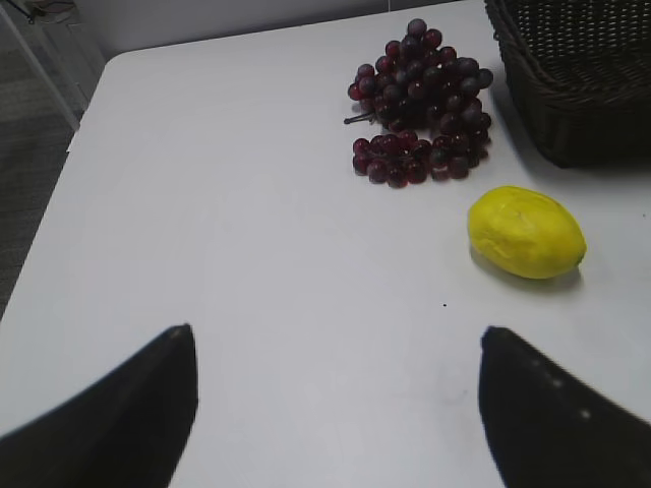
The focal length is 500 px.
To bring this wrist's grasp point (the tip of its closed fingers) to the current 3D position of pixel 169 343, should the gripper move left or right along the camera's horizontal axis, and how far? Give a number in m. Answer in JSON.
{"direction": "left", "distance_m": 0.036}

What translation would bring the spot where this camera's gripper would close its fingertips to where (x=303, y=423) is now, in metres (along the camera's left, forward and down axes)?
(0.018, 0.201, 0.092)

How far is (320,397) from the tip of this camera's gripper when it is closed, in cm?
22.5

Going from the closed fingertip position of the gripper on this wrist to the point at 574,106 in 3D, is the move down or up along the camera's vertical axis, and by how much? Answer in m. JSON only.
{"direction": "up", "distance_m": 0.128}

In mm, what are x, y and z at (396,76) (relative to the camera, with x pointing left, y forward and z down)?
(-64, 474, -145)

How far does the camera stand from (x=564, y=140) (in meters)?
0.420

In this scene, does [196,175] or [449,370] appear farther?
[196,175]

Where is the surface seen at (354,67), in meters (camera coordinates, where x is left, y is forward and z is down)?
(-0.030, 0.584, -0.190)

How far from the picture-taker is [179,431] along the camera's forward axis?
108 millimetres

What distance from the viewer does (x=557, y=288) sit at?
368mm

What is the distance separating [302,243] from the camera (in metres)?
0.418

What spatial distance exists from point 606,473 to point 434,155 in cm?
39.4

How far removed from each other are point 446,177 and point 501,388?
365mm

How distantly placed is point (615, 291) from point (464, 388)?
137 millimetres

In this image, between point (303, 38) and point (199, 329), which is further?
point (303, 38)

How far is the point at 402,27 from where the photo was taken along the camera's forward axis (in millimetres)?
633

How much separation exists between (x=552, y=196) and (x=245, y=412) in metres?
0.302

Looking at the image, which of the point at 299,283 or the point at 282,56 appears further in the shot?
the point at 282,56

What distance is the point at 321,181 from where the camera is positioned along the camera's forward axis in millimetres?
465

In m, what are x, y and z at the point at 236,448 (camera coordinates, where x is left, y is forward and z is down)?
(0.058, 0.315, 0.137)

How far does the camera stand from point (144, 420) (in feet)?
0.301

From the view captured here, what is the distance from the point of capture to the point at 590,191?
42.6 cm

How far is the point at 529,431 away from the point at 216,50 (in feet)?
2.050

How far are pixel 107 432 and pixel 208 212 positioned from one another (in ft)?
1.255

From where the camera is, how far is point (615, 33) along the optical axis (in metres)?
0.509
